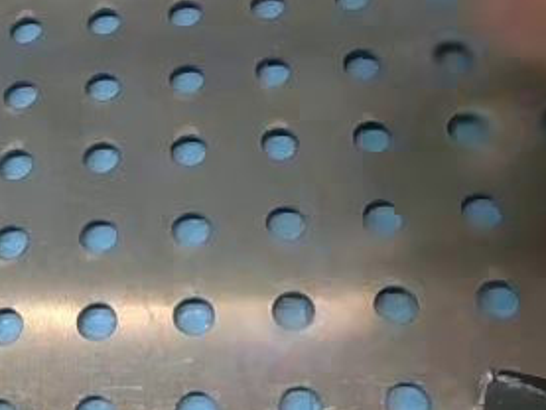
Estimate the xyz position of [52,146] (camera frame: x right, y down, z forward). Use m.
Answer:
(-0.041, -0.011, 0.145)

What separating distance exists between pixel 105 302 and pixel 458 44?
0.269 feet

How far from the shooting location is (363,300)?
130 mm

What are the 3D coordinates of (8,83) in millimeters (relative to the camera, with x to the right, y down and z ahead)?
(-52, -24, 153)

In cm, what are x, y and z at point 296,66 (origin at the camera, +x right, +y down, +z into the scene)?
(0.4, -2.6, 15.5)

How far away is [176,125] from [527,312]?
0.068 metres

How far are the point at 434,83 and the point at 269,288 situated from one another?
5.1 cm

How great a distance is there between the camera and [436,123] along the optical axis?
149 millimetres

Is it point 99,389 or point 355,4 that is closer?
point 99,389

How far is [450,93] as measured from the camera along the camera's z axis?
15.2cm

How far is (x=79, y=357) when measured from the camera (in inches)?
4.86

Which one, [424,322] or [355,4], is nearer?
[424,322]

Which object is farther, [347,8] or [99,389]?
[347,8]

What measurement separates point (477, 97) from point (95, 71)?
0.071 m

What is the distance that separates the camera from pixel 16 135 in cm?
14.6

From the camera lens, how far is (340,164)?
144 mm

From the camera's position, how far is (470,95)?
0.498 ft

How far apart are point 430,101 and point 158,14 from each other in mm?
56

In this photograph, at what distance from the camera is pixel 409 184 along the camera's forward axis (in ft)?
0.465

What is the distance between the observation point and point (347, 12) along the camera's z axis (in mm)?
162

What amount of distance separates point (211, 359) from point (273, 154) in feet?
0.133
